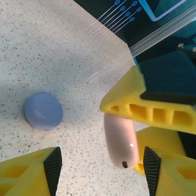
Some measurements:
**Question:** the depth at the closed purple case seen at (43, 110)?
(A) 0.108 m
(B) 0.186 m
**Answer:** B

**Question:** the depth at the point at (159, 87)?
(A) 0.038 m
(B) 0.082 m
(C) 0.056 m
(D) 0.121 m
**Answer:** B

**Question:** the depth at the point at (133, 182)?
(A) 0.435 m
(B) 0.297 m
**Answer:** B

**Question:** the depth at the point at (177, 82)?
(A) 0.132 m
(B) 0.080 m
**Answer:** B

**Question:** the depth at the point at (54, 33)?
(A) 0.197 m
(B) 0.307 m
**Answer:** B

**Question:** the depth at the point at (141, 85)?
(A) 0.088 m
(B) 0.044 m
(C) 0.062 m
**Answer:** A

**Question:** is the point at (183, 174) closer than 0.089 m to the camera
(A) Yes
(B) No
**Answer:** A

